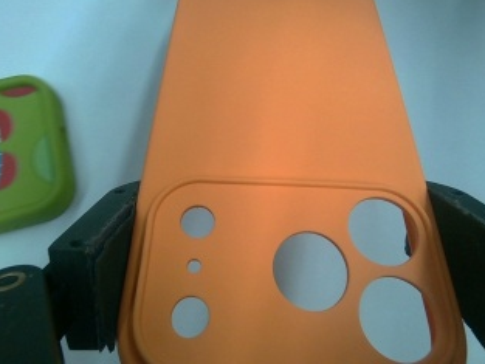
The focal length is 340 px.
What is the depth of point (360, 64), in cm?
9.8
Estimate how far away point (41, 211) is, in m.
0.147
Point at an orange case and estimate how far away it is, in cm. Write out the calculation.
Pixel: (281, 140)
Endpoints: (143, 178), (422, 178)
Size in pixels = 422 - 143 = 279 px
True size ~ 6.8 cm
Distance = focal length * true size / size in pixels = 340 * 6.8 / 279 = 8.3 cm
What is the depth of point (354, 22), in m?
0.108
